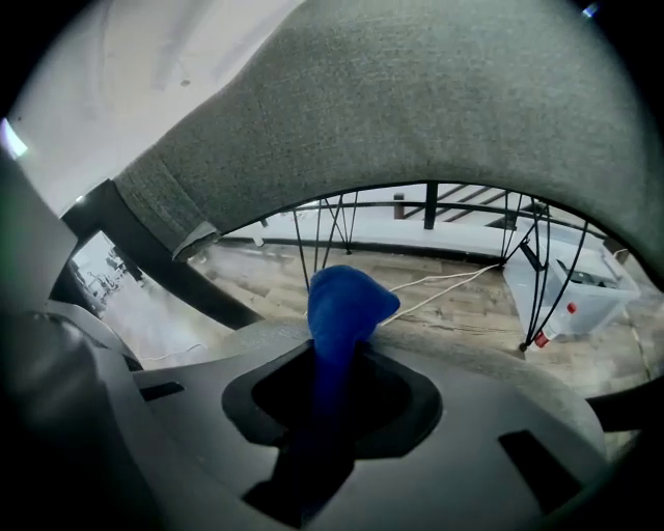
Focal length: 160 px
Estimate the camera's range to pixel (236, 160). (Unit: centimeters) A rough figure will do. Around 11 cm.
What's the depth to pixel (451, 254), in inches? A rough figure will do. Pixel (451, 254) sits about 27 in away.
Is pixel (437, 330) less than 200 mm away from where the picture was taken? Nope
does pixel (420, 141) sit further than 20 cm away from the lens Nope
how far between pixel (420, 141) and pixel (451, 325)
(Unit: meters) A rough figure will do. 0.62 m
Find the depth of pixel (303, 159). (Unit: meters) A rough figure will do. 0.12 m from the camera.
